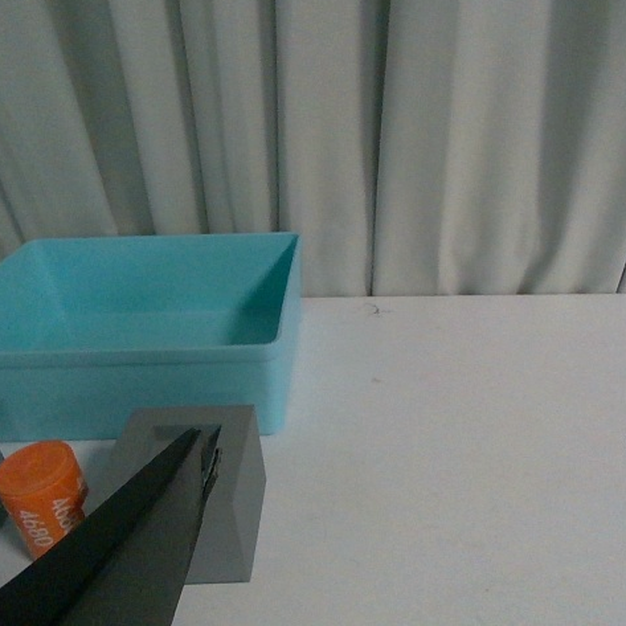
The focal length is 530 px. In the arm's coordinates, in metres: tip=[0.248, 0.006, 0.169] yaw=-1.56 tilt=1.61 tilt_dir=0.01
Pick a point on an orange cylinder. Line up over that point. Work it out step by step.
Orange cylinder: pixel (41, 487)
Where the gripper would land: below the image
Error right in the image ≈ -0.208 m
Error up in the image ≈ 0.161 m
Image right, in the arm's axes = (cos(yaw), sin(yaw)) = (cos(-1.56), sin(-1.56)) = (0.011, -1.000)
Image up, in the arm's axes = (-sin(yaw), cos(yaw)) = (1.000, 0.011)
Move = error right × image right + error up × image up = -0.208 × (0.011, -1.000) + 0.161 × (1.000, 0.011) = (0.159, 0.210) m
Target = tip + move = (0.248, 0.006) + (0.159, 0.210) = (0.407, 0.216) m
Length of the move = √(0.159² + 0.210²) = 0.263 m
Lined up before the move (within 0.02 m)? 0.263 ≥ 0.02, so no
